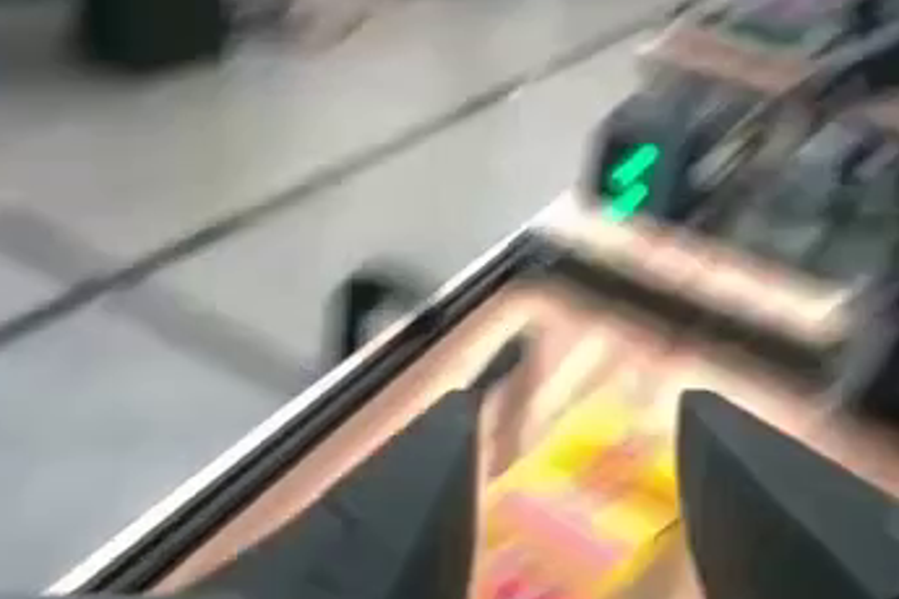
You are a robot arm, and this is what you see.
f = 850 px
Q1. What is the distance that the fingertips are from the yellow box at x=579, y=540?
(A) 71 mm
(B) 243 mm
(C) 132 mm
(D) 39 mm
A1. (B)

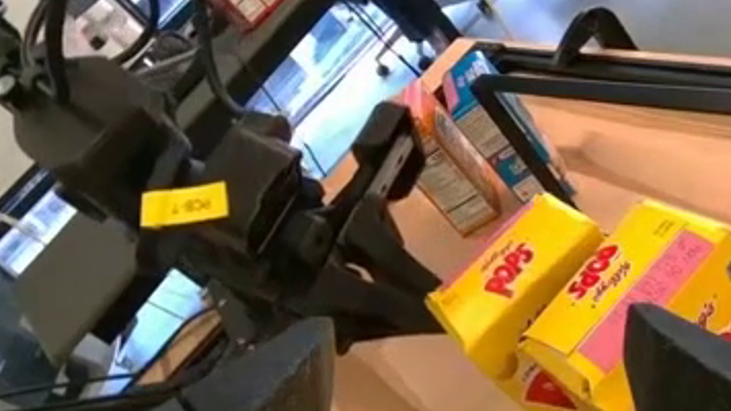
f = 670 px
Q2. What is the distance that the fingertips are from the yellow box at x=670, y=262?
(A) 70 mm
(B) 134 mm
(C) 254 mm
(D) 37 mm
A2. (B)

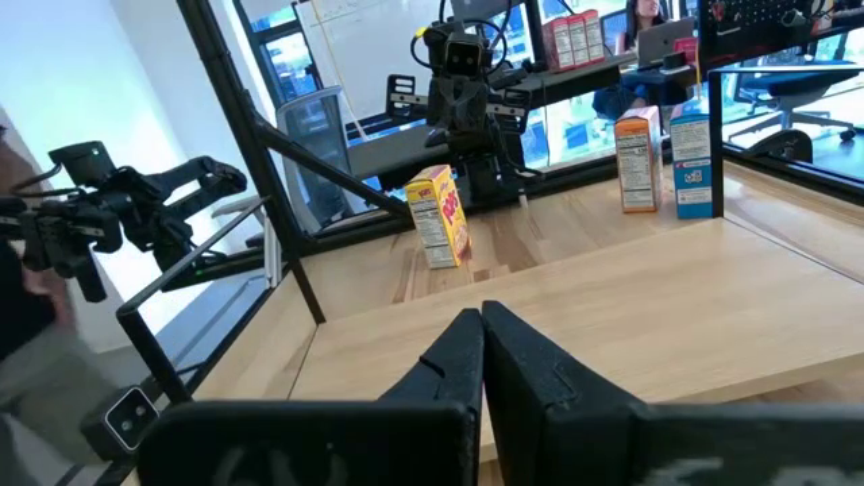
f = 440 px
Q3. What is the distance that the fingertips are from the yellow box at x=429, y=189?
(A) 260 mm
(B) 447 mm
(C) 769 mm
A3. (B)

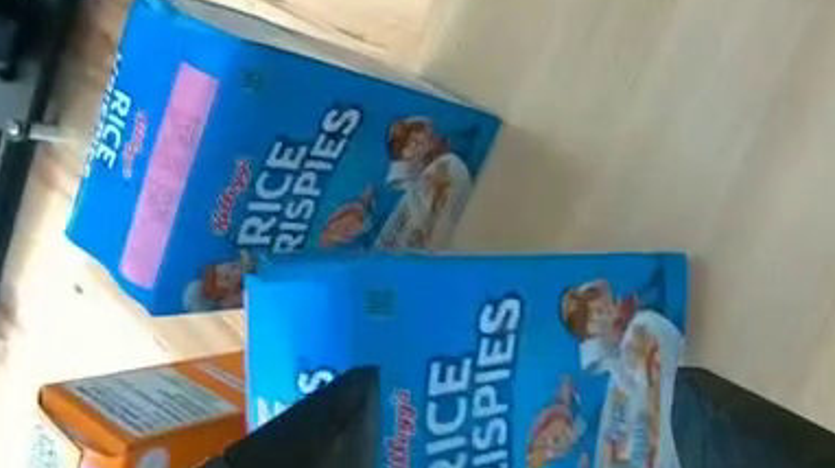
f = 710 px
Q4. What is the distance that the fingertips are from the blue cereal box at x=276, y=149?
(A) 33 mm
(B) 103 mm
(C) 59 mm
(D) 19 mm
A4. (B)

